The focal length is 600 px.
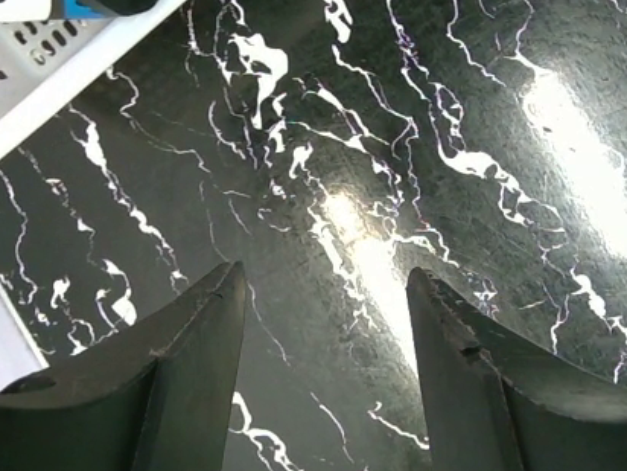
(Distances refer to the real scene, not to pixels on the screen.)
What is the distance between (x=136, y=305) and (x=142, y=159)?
0.321ft

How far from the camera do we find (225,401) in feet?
0.424

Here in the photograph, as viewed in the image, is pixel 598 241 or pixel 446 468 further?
pixel 598 241

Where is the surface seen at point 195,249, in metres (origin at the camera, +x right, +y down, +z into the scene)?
(-0.076, 0.009, 0.389)

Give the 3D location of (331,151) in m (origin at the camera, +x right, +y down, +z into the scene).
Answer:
(0.011, -0.052, 0.363)

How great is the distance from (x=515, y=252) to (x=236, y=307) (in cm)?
25.6

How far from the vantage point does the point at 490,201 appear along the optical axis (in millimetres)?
352

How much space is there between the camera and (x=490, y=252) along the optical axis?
0.358 m

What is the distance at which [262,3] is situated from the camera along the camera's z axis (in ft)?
1.161

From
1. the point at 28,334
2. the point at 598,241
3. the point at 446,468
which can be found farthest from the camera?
the point at 28,334

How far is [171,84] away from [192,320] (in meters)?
0.297

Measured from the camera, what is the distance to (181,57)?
368 millimetres

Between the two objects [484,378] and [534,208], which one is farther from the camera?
[534,208]

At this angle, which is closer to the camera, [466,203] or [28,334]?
[466,203]

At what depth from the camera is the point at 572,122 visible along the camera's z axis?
0.336m

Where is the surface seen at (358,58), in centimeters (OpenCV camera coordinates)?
(2.7, -10.6, 35.0)

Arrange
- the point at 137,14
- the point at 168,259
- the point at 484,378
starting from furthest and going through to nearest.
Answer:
the point at 168,259
the point at 137,14
the point at 484,378

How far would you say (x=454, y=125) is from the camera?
1.141 ft

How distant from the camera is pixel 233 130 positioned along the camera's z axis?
1.216 ft

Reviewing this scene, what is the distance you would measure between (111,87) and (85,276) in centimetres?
12.7

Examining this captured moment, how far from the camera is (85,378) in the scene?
0.080 metres

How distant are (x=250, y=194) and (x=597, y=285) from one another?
0.718 ft

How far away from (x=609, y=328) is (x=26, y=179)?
0.385 meters
